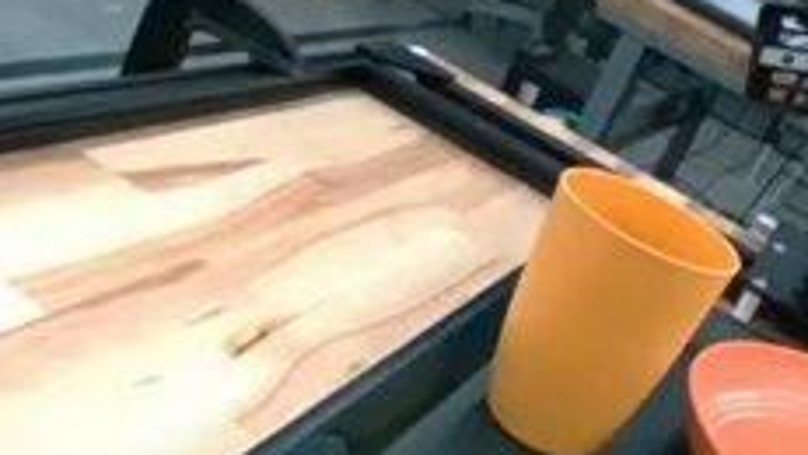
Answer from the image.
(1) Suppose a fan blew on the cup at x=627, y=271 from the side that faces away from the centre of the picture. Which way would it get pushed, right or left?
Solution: Left
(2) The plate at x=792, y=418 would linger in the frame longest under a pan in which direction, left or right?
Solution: Right
